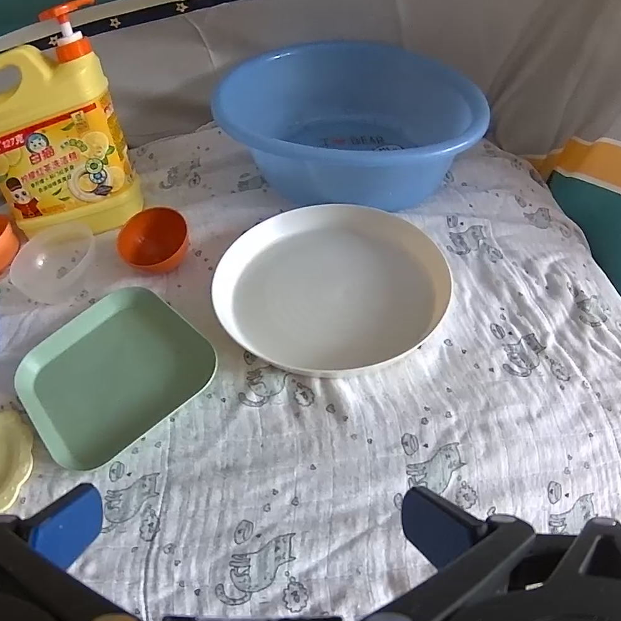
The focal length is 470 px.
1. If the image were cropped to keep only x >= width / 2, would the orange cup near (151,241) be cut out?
Yes
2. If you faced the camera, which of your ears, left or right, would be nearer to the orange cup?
Right
